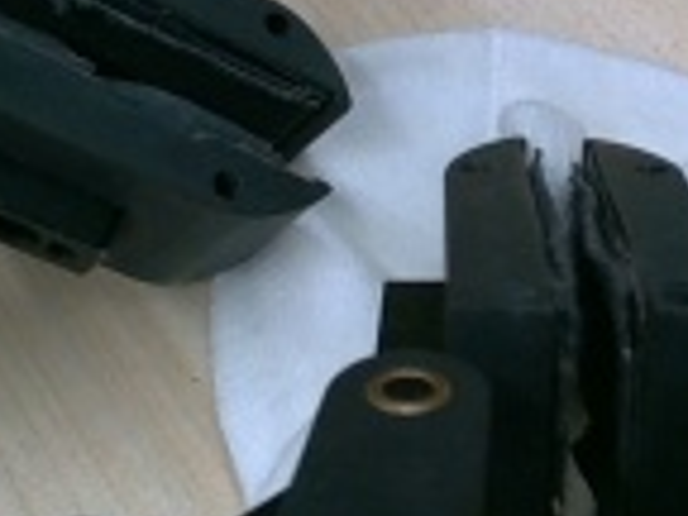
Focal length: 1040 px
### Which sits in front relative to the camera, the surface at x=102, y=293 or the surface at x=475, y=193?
surface at x=475, y=193

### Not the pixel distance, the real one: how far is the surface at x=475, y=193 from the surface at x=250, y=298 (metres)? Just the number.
0.05

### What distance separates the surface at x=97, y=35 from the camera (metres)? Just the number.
0.11

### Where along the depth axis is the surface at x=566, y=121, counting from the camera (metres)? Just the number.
0.11

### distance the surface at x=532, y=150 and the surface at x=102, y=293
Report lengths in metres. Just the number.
0.06

